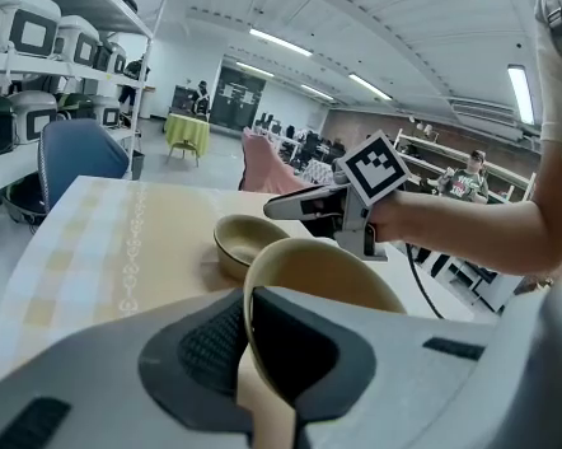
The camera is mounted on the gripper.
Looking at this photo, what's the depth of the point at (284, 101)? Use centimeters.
Looks like 470.1 centimeters.

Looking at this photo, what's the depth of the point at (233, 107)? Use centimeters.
Looks like 449.1 centimeters.

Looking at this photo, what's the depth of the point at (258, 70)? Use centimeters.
Looks like 415.6 centimeters.

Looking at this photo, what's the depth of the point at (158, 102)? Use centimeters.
Looks like 356.9 centimeters.

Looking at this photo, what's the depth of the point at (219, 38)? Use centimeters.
Looks like 322.7 centimeters.

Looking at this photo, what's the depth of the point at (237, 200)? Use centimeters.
Looks like 46.1 centimeters.

